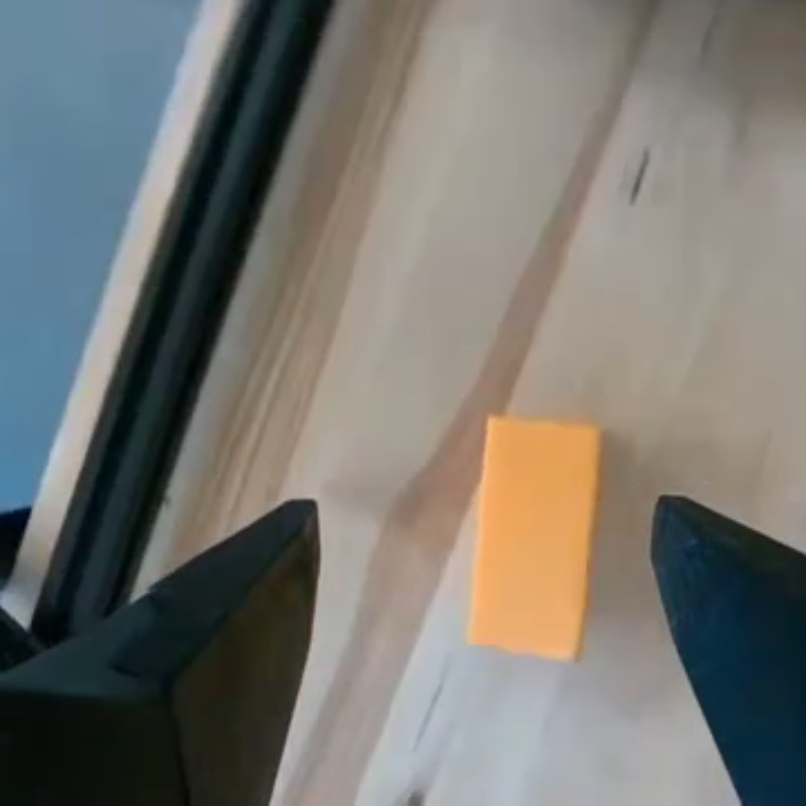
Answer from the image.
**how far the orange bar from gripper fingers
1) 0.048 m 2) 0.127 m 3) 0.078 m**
3) 0.078 m

